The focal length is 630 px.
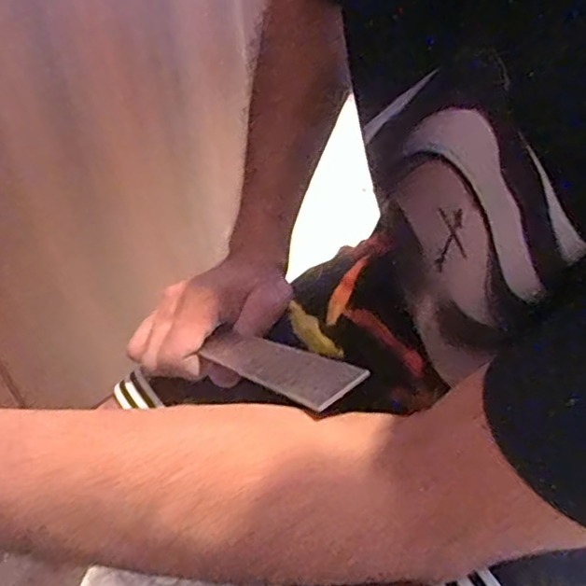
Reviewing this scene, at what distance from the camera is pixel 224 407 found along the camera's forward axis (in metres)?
0.280

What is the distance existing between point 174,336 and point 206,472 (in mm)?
201

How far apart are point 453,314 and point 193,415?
15.4cm

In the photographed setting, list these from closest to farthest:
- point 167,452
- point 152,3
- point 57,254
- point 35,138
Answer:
point 167,452 < point 35,138 < point 57,254 < point 152,3

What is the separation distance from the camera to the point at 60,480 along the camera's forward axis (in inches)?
9.28

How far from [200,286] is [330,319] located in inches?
3.87

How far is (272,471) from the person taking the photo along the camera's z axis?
23.6 cm

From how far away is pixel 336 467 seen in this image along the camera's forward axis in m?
0.238

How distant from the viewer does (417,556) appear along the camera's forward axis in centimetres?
23.7

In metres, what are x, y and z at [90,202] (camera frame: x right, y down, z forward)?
(-0.239, -0.107, 0.742)

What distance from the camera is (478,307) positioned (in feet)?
1.034

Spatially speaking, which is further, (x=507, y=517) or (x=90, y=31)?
(x=90, y=31)

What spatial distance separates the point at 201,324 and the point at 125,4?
460 mm

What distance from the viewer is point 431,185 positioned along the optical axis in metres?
0.338

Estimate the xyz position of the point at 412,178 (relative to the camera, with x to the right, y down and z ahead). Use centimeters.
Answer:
(6.8, -6.4, 35.4)

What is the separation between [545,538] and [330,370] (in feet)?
0.377

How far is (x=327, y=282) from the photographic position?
1.565ft

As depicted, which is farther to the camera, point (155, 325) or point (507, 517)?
point (155, 325)

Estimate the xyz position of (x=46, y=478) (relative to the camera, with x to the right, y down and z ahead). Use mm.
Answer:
(-92, 69, 235)

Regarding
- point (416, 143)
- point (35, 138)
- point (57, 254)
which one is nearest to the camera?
point (416, 143)

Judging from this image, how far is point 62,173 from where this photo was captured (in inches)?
26.44

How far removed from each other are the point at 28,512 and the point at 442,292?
23.0cm

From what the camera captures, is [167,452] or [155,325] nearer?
[167,452]
